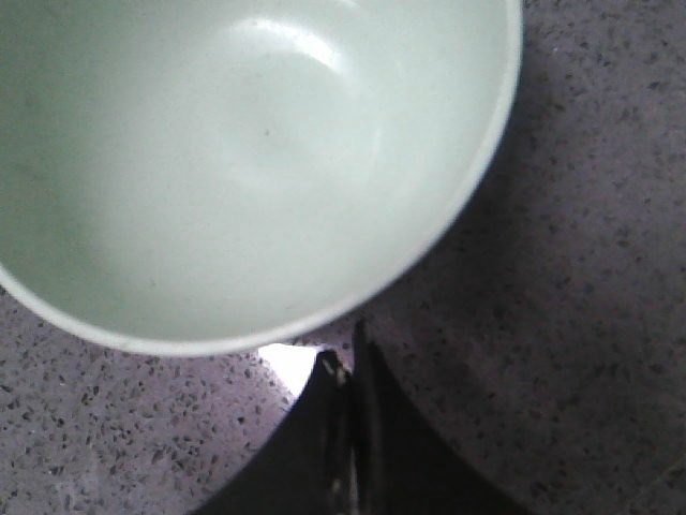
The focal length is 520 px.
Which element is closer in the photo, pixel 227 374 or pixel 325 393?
pixel 325 393

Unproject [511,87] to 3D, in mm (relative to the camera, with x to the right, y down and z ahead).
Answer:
(31, -30, 99)

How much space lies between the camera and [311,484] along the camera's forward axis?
0.067 meters

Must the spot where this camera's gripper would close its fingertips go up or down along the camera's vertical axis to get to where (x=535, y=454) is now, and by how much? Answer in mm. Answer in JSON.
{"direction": "down", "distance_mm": 22}

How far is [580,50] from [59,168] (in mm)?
149

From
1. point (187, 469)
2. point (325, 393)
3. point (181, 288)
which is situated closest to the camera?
point (325, 393)

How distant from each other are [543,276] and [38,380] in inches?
6.05

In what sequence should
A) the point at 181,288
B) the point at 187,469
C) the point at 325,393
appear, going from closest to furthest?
the point at 325,393, the point at 181,288, the point at 187,469

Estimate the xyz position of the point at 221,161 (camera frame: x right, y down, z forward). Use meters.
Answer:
(-0.039, -0.026, 0.162)

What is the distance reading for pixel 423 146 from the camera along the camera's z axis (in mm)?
133

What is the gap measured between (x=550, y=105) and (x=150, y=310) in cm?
12.1

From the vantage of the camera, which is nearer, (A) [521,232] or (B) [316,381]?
(B) [316,381]

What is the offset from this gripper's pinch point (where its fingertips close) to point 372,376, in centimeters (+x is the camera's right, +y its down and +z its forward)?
(0.4, -0.8, -1.9)

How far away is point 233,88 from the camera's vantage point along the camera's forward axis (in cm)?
16.6

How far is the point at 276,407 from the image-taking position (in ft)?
0.492

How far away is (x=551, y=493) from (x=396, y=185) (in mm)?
88

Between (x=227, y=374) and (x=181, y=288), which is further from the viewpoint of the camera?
(x=227, y=374)

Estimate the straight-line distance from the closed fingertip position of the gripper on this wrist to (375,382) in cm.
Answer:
2.3

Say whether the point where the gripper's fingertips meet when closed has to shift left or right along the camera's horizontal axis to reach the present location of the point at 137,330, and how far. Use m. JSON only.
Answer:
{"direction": "left", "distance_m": 0.042}

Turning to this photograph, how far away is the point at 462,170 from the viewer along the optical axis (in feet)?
0.338

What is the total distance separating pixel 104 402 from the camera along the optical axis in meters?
0.158

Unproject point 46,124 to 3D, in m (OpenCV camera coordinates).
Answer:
(-0.080, -0.032, 0.140)

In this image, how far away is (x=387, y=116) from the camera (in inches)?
5.92

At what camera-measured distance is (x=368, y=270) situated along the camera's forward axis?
10.3 centimetres

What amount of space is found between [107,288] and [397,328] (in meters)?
0.076

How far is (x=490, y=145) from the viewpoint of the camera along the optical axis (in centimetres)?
9.7

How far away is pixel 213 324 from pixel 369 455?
49mm
